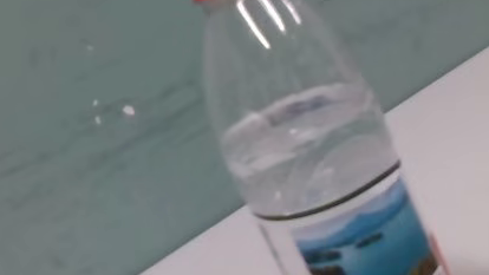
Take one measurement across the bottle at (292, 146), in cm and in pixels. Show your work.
Actual size ~ 5.9 cm
Endpoints: (231, 172), (380, 110)
Size in the image = sqrt((380 - 231)**2 + (172 - 110)**2) = 161 px
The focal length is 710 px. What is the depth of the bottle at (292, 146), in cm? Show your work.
Distance from the camera = focal length * actual size / size in the image = 710 * 5.9 / 161 = 26.0 cm
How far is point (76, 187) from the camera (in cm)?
55.7
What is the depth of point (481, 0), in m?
0.73
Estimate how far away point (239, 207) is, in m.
0.63
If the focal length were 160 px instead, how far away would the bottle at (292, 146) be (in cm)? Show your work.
Distance from the camera = focal length * actual size / size in the image = 160 * 5.9 / 161 = 5.9 cm
